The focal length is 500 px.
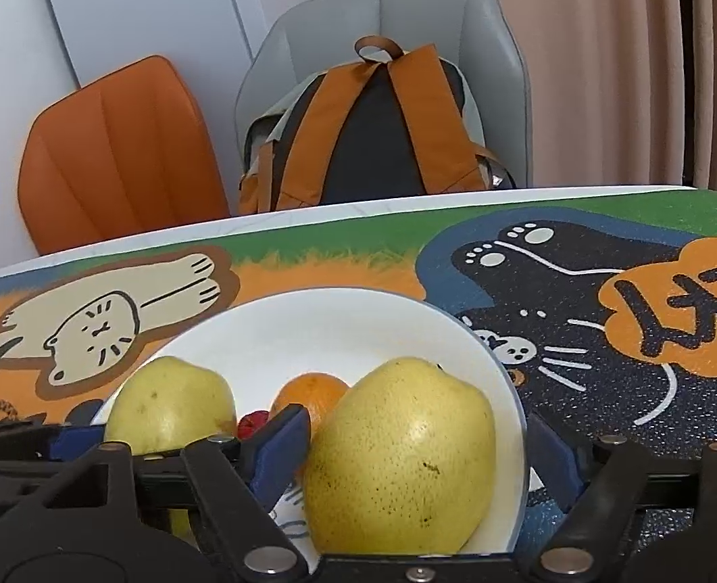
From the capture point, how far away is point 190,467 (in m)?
0.086

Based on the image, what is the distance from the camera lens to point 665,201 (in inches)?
12.15

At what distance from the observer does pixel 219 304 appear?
0.355 meters

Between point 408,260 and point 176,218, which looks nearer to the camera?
point 408,260

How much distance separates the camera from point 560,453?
10.0cm

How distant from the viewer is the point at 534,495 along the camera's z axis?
0.181 m

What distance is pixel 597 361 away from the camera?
224 millimetres

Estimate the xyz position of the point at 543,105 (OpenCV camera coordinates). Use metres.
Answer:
(0.509, -0.528, 1.283)

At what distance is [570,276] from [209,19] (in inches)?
37.27

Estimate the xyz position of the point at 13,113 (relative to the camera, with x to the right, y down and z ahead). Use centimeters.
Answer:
(-79.9, -39.5, 90.0)

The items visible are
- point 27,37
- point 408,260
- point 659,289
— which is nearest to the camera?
point 659,289

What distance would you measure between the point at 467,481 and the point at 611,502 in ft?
0.192

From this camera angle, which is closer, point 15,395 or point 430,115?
point 15,395

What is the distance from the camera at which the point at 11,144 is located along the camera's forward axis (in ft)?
2.960

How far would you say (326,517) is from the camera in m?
0.124

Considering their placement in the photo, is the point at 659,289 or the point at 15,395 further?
the point at 15,395

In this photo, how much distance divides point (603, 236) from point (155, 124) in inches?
36.61

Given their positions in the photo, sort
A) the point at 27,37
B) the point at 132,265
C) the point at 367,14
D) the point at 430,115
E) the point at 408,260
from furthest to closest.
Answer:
the point at 27,37 > the point at 367,14 > the point at 430,115 > the point at 132,265 > the point at 408,260

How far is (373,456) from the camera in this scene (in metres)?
0.124

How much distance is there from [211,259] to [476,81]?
1.378ft

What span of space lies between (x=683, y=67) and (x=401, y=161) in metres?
1.088

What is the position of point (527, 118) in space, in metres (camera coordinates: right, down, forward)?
(0.214, -0.226, 0.601)

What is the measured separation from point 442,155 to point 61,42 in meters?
1.061
